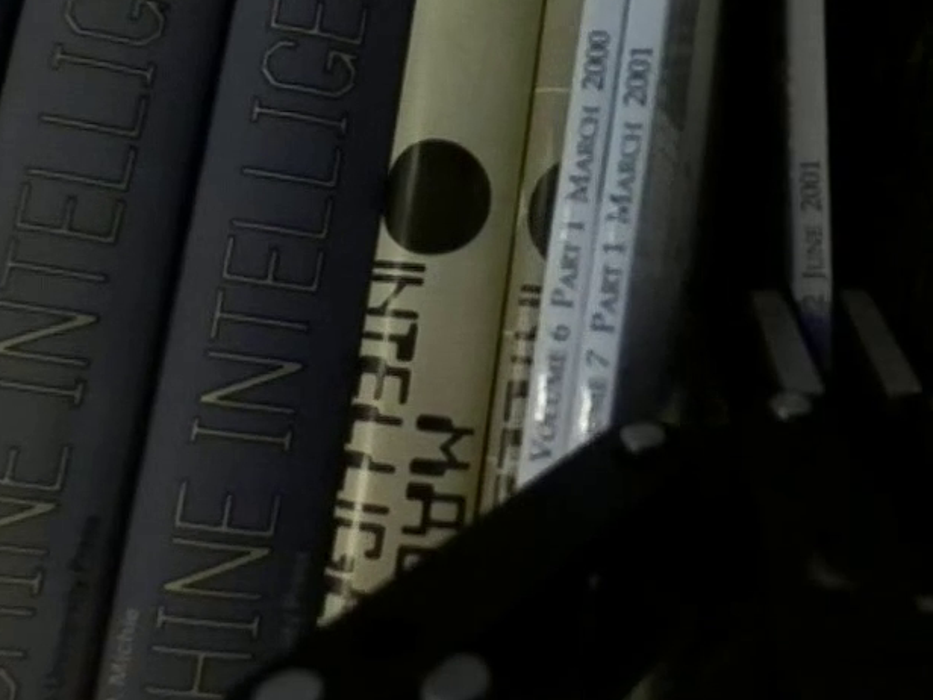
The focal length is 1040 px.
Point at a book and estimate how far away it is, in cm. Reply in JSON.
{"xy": [224, 553], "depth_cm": 19.7}
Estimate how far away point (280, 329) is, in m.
0.203
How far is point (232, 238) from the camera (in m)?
0.203
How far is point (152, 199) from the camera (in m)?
0.202
